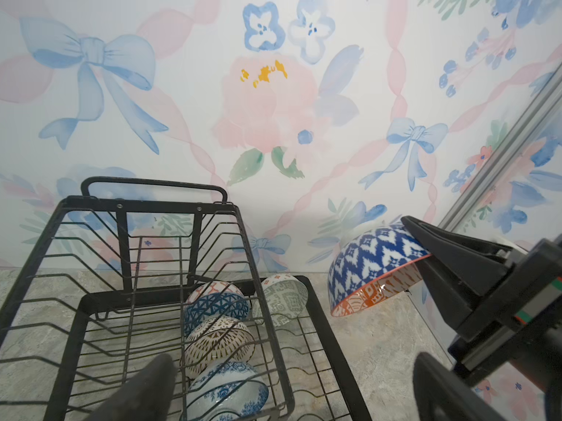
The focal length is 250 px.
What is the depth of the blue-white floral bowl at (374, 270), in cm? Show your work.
True span ≈ 8.1 cm
Edge pixels: (328, 288), (419, 244)
Span in pixels = √((419 - 328)² + (288 - 244)²) = 101 px
Distance = focal length · true span / span in pixels = 250 · 8.1 / 101 = 20.0 cm
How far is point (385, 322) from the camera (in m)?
0.628
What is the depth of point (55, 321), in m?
0.408
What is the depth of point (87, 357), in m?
0.387
